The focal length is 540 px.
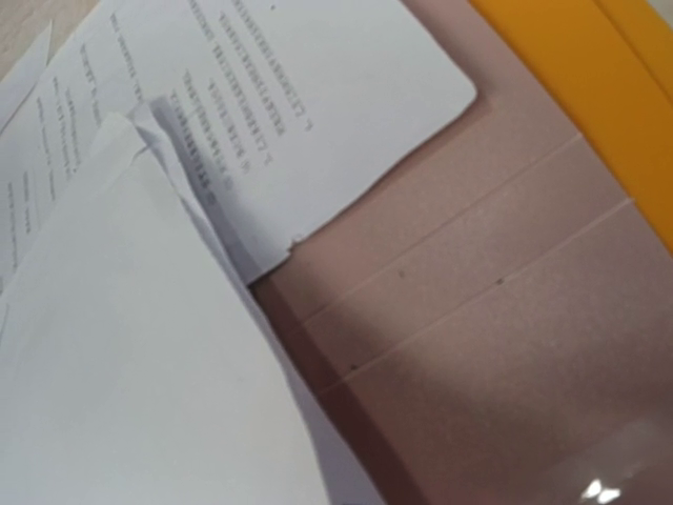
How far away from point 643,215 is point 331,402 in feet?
0.31

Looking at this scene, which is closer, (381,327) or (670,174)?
(670,174)

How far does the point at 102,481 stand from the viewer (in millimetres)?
173

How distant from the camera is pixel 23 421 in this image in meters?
0.21

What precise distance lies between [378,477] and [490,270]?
0.202 ft

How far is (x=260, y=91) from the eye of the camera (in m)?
0.18

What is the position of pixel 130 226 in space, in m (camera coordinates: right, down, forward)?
(-0.076, -0.010, 0.195)

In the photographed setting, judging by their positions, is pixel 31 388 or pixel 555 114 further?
pixel 31 388

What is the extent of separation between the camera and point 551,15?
13.8 cm

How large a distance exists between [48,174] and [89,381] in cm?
12.4

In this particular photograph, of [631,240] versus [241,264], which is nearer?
[631,240]

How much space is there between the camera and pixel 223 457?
0.14 m

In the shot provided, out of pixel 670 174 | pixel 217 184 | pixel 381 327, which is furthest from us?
pixel 217 184

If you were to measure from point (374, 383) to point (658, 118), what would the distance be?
9.9 cm

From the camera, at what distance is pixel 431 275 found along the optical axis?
0.14 meters

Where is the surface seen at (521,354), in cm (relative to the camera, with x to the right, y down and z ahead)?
(4.6, 2.4, 12.4)

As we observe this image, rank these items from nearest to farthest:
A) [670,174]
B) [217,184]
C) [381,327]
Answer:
[670,174], [381,327], [217,184]

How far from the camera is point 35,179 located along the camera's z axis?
26.5 cm

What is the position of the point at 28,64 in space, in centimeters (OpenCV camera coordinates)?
(-25.4, -15.8, 40.0)

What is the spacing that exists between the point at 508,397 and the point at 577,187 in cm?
5.4

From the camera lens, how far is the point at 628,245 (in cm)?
11.5

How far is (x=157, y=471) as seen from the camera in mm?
158
